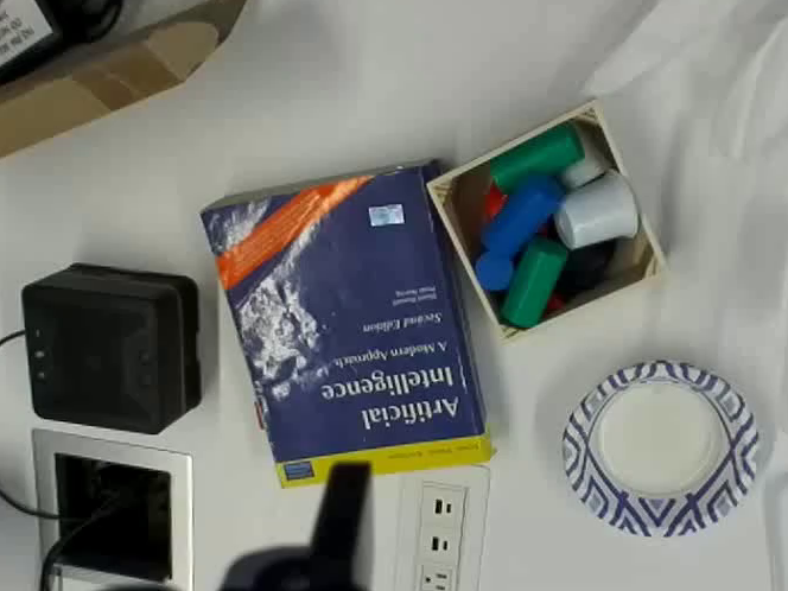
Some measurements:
How wide does the blue book at pixel x=355, y=322 measure? I need it in m. Return JSON.

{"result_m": 0.182}

Which is nearer in depth, the power strip at pixel x=438, y=550 or the blue book at pixel x=355, y=322? Return JSON.

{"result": "blue book"}

